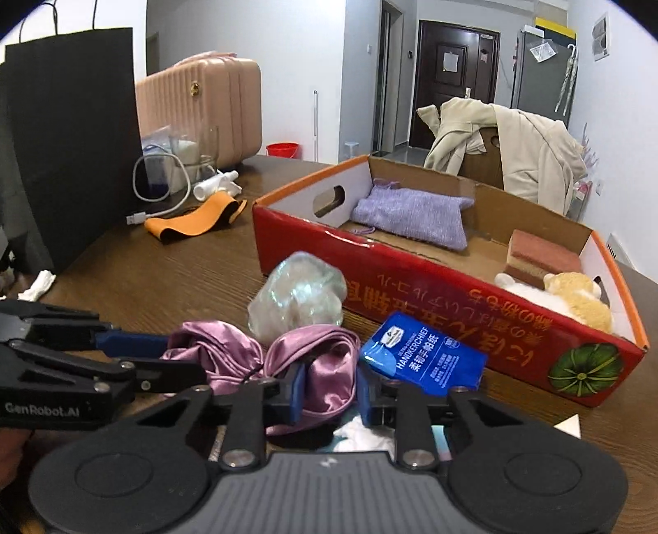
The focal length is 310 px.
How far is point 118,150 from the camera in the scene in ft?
1.15

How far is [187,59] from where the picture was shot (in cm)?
44.6

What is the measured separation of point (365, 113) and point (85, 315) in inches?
129.11

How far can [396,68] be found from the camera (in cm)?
299.2

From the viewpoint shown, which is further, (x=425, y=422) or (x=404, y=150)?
(x=404, y=150)

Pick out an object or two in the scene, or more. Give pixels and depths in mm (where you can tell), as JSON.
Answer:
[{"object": "shiny clear pouch", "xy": [298, 298]}, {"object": "box", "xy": [411, 287], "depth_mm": 200}, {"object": "purple towel", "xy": [411, 215], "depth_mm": 332}, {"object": "blue handkerchief pack", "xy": [423, 353], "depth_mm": 181}, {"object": "plush toy", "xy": [575, 300], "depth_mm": 183}, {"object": "sponge", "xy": [543, 254], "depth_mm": 277}]

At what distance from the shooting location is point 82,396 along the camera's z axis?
8.2cm

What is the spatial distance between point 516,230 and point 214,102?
1.664ft

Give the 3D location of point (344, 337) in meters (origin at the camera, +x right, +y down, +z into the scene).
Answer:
(0.006, 0.019, 0.145)

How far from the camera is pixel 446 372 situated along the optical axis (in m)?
0.17

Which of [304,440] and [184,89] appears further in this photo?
[184,89]

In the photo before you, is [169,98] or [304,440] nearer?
[304,440]

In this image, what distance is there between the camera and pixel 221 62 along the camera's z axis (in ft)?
1.28

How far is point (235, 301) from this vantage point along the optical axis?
251 millimetres

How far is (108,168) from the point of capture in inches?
13.35

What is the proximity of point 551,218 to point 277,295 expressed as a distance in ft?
1.10

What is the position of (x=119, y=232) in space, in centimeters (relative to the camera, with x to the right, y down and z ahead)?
(-30.1, -9.2, 35.3)

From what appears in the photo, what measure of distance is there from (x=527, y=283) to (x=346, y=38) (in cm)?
270.5
